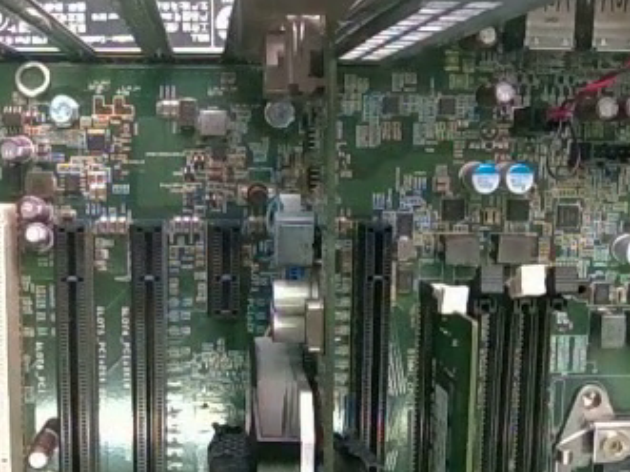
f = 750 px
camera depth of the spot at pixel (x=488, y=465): 8.8 inches.
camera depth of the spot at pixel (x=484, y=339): 8.6 inches.
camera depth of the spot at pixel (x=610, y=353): 8.9 inches.
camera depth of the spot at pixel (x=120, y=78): 7.8 inches.
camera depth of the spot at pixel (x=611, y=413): 9.0 inches.
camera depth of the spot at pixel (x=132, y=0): 4.7 inches.
